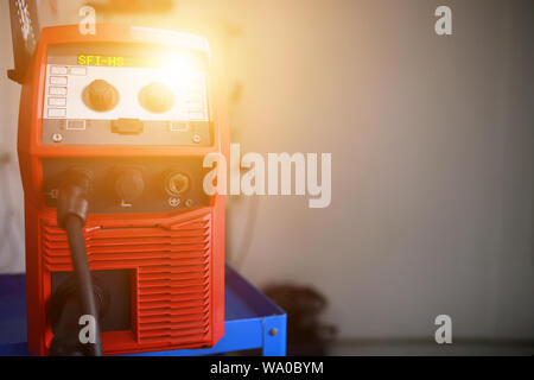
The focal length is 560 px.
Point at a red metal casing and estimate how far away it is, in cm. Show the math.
Position in the image: (125, 239)
Edges: (42, 32), (177, 346)
Size in pixels = sqrt((177 - 42)^2 + (346 - 32)^2) = 342 px
True size ≈ 37.3 cm
Distance = focal length * true size / size in pixels = 560 * 37.3 / 342 = 61.1 cm
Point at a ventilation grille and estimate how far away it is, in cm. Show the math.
Position in the image: (156, 272)
Edges: (42, 221), (209, 303)
Size in pixels = sqrt((209 - 42)^2 + (303 - 221)^2) = 186 px
True size ≈ 20.5 cm
Distance = focal length * true size / size in pixels = 560 * 20.5 / 186 = 61.7 cm
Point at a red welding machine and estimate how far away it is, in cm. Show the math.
Position in the image: (125, 184)
Edges: (110, 25), (134, 350)
Size in pixels = sqrt((134 - 110)^2 + (350 - 25)^2) = 326 px
True size ≈ 35.7 cm
Distance = focal length * true size / size in pixels = 560 * 35.7 / 326 = 61.3 cm
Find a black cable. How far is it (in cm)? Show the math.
Position in the image: (77, 248)
Edges: (72, 170), (91, 355)
Size in pixels = sqrt((91 - 72)^2 + (355 - 170)^2) = 186 px
True size ≈ 18.0 cm
Distance = focal length * true size / size in pixels = 560 * 18.0 / 186 = 54.2 cm
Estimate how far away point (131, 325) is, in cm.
64.0
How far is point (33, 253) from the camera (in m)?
0.602
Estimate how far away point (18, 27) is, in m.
0.647
